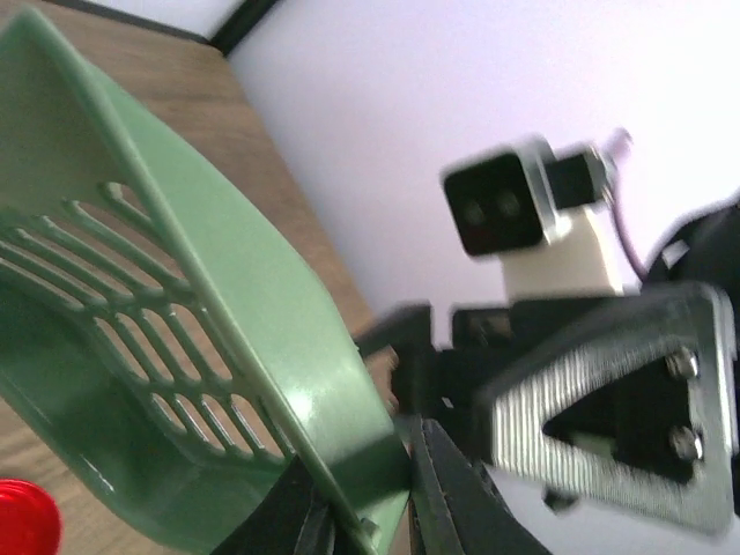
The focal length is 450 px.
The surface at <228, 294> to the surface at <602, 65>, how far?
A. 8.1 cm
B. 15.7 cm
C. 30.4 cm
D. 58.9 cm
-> D.
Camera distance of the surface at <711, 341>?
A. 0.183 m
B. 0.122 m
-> B.
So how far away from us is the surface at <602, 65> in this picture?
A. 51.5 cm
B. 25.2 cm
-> A.
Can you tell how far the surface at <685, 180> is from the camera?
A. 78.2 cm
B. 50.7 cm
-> B.
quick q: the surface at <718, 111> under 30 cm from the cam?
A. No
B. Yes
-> A.
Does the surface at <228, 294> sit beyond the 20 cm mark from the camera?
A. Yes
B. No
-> B.
